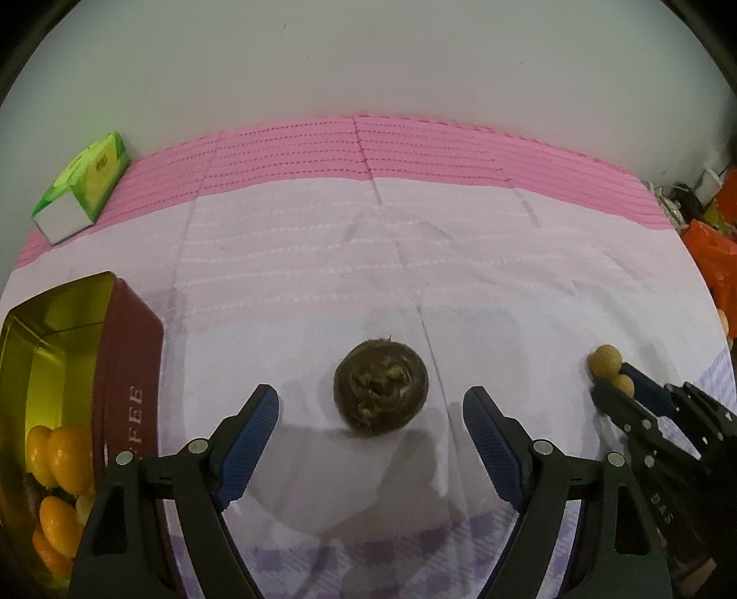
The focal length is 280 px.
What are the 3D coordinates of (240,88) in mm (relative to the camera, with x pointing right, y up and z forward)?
(-149, 257, 224)

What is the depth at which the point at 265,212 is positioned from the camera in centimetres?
19.2

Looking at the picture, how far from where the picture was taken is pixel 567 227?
0.22 m

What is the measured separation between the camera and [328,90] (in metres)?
0.25

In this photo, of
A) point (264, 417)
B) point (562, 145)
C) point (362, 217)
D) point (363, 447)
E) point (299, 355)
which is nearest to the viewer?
point (264, 417)

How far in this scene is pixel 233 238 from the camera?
0.18 metres

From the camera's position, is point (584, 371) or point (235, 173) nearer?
point (584, 371)

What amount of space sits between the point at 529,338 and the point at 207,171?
12.21 inches

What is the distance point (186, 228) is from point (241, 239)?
2.21 inches

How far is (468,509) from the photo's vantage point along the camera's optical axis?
106 mm

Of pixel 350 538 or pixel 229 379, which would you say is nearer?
pixel 350 538

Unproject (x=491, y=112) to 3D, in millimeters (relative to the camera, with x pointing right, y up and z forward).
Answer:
(167, 274, 292)

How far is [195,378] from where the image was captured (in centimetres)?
12.8

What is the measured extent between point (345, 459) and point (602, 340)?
196 mm

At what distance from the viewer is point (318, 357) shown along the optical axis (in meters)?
0.14

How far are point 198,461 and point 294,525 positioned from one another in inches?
2.66

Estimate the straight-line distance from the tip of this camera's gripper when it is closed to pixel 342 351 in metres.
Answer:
0.02

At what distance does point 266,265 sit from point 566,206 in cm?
30.5

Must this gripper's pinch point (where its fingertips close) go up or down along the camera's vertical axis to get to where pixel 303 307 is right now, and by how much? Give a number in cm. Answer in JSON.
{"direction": "up", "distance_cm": 3.7}

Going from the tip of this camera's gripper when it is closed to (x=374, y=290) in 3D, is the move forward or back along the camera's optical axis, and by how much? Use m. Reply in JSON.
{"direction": "forward", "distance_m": 0.034}

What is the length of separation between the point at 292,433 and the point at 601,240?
1.086 ft

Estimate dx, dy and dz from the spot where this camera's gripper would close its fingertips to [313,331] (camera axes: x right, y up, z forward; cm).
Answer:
(-3.0, 2.4, 1.8)

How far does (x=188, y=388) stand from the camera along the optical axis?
0.410ft

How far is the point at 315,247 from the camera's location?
0.581 feet

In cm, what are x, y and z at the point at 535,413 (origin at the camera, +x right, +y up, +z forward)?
(9.4, -5.7, 13.3)

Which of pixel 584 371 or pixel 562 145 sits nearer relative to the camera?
pixel 584 371

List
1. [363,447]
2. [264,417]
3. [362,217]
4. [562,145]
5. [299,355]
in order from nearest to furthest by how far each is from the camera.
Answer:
1. [264,417]
2. [363,447]
3. [299,355]
4. [362,217]
5. [562,145]
